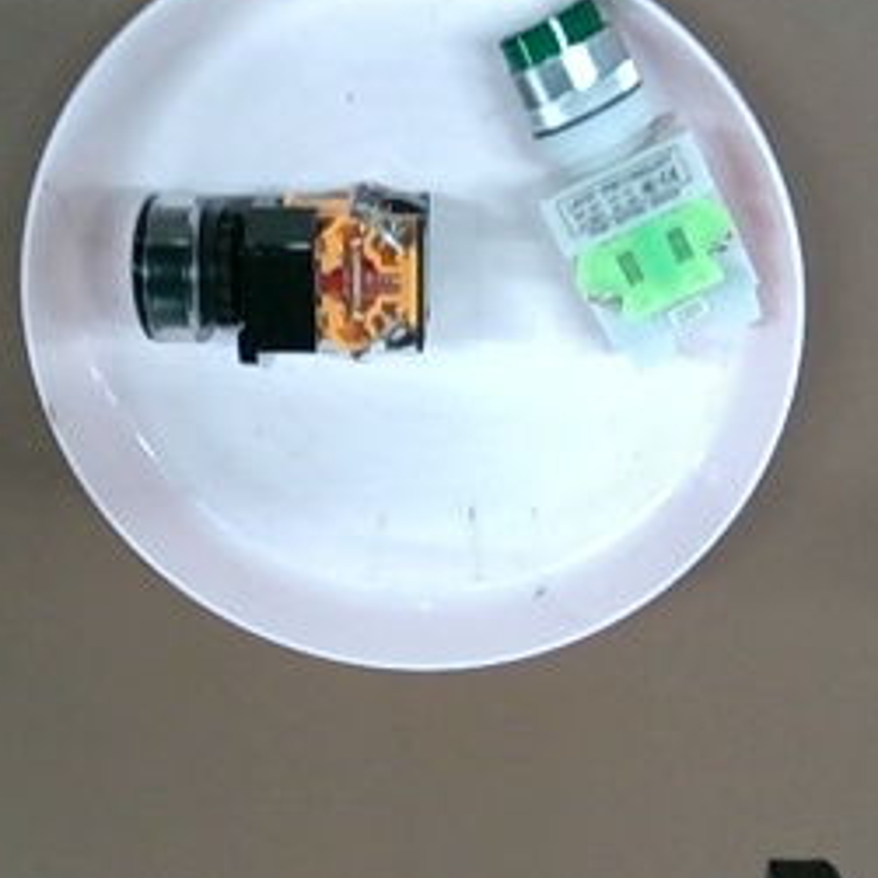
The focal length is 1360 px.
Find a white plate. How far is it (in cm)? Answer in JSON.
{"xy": [484, 498], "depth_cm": 35.3}
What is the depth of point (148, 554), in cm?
35.0
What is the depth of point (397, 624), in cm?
35.9
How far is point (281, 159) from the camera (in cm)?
32.8
